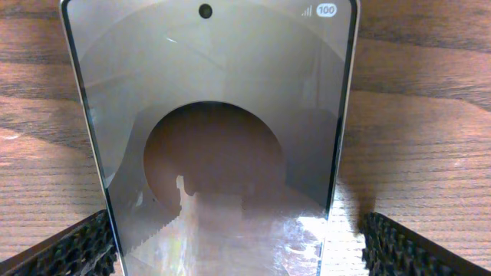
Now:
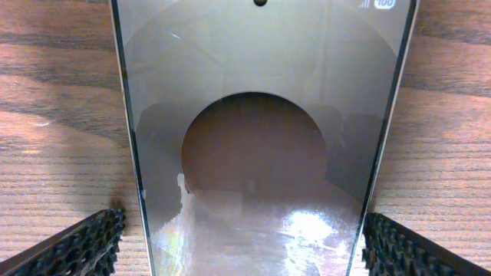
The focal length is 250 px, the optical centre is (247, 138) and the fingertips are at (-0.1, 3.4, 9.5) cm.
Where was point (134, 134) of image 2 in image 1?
[97, 145]
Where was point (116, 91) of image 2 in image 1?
[78, 104]
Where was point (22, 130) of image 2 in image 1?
out of view
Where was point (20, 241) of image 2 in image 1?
out of view
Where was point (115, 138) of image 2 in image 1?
[83, 148]
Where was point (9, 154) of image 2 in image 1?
out of view
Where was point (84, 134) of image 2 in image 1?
[53, 145]
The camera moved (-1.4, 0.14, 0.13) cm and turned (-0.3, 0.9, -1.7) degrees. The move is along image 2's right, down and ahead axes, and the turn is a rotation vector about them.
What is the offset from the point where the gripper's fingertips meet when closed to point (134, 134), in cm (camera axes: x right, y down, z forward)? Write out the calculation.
Same point in image 1: (97, 145)
Lens distortion: small
With the camera's turn undone = (97, 145) rotated by (0.3, -0.9, 1.7) degrees = (91, 139)
Shift in x = 91 - 134 = -43 px
Pixels from centre = 91 - 247 = -156 px
Depth = (focal length * move right - pixels from centre * move ahead) / shift = (250 * (-1.4) - (-156) * 0.13) / (-43) = (-350 - (-20.28)) / (-43) = -329.72 / (-43) = 7.7 cm
Right of the camera = (x - centre x) * depth / focal length = (134 - 247) * 7.7 / 250 = -3.5 cm
Down from the camera = (y - centre y) * depth / focal length = (134 - 138) * 7.7 / 250 = -0.1 cm
From the fingertips = (right, down, depth) - fingertips = (-3.5, -0.1, 7.7) - (-0.1, 3.4, 9.5) = (-3.4, -3.5, -1.8) cm
If I closed now, would that point be between the fingertips? no
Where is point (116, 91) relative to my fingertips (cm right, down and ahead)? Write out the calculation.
Same point in image 1: (78, 104)
Lens distortion: small
With the camera's turn undone = (78, 104) rotated by (0.3, -0.9, 1.7) degrees = (73, 97)
Shift in x = 73 - 116 = -43 px
Pixels from centre = 73 - 247 = -174 px
Depth = (focal length * move right - pixels from centre * move ahead) / shift = (250 * (-1.4) - (-174) * 0.13) / (-43) = (-350 - (-22.62)) / (-43) = -327.38 / (-43) = 7.6 cm
Right of the camera = (x - centre x) * depth / focal length = (116 - 247) * 7.6 / 250 = -4.0 cm
Down from the camera = (y - centre y) * depth / focal length = (91 - 138) * 7.6 / 250 = -1.4 cm
From the fingertips = (right, down, depth) - fingertips = (-4.0, -1.4, 7.6) - (-0.1, 3.4, 9.5) = (-3.9, -4.8, -1.9) cm
If I closed now, would that point be between the fingertips? no
